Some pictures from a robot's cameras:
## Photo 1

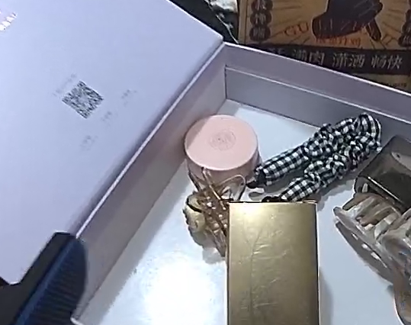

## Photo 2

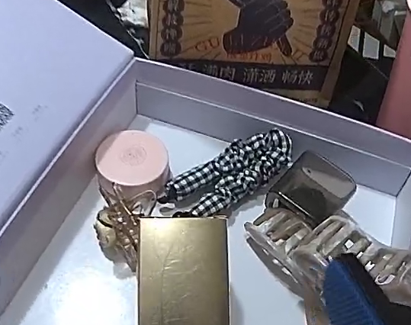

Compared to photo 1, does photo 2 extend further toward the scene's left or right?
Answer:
Right.
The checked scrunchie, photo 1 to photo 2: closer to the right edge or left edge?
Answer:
Left edge.
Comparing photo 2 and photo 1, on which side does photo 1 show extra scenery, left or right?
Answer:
Left.
